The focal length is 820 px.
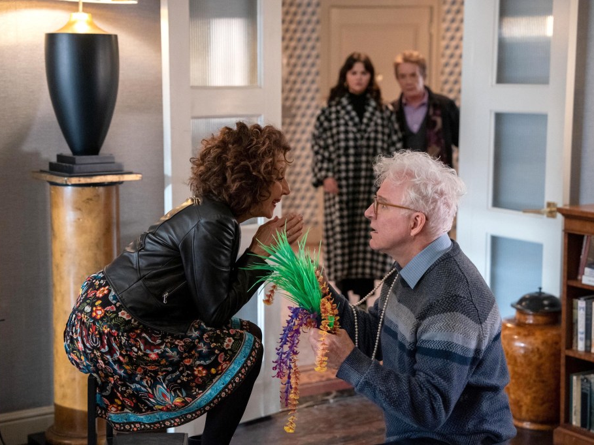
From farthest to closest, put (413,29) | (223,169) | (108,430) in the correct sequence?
(413,29) → (108,430) → (223,169)

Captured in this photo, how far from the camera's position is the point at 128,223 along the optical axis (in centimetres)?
380

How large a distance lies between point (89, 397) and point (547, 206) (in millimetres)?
2297

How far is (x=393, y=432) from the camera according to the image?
227 centimetres

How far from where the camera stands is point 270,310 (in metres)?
3.93

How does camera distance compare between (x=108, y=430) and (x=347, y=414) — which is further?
(x=347, y=414)

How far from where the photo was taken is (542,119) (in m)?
3.96

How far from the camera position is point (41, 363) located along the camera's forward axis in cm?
368

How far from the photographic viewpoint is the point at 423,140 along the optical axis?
4.69 m

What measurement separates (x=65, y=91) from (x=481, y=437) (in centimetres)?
202

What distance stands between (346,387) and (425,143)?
1.44 m

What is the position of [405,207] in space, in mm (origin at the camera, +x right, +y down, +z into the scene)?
(294, -42, 2234)

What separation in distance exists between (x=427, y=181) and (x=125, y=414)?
51.0 inches

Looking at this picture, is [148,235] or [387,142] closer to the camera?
[148,235]

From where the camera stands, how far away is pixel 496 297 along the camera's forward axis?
4.29 metres

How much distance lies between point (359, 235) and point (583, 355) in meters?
1.72

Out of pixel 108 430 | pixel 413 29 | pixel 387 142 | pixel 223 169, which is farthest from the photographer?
pixel 413 29

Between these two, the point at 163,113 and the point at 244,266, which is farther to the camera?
the point at 163,113

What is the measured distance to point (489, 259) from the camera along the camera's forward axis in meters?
4.27

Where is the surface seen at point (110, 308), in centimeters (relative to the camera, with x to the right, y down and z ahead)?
(-59, 27, 261)

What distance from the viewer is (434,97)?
15.6 ft

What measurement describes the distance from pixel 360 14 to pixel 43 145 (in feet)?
16.2

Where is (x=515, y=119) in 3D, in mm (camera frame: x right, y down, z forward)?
(1084, -515, 4091)
